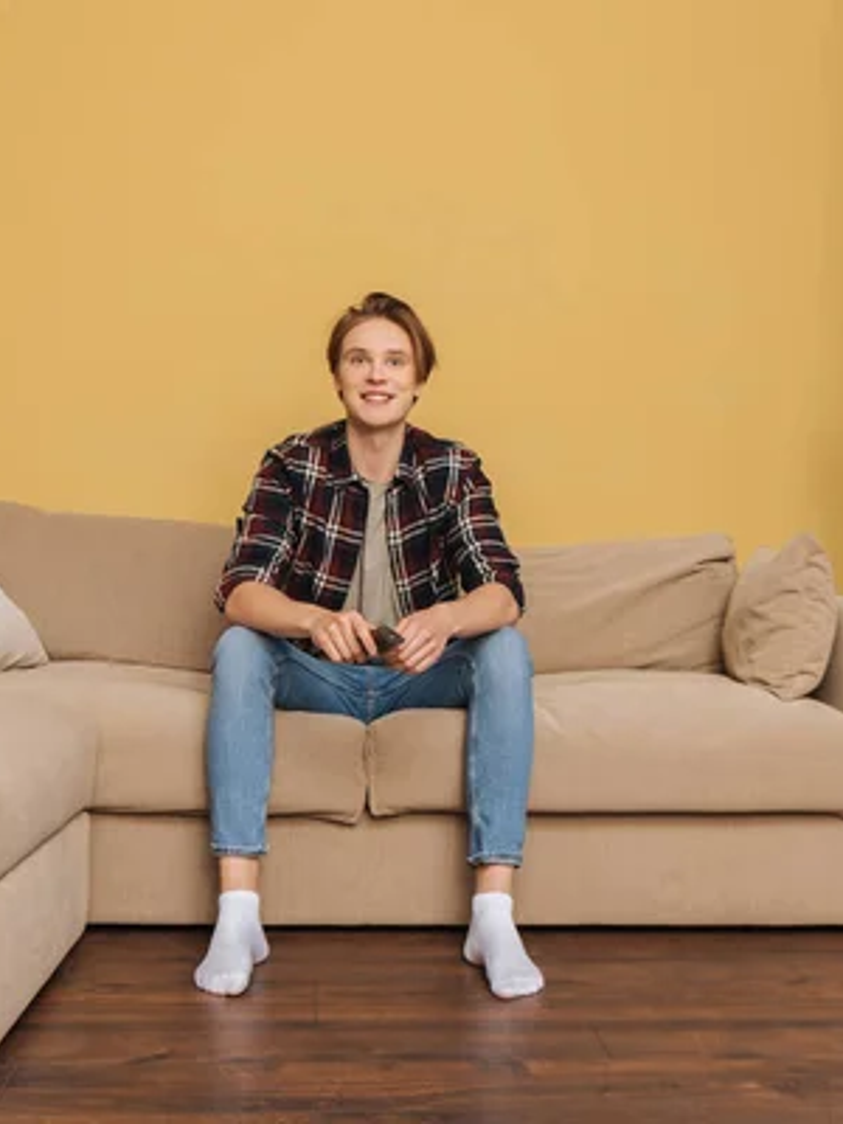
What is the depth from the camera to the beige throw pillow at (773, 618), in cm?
255.8
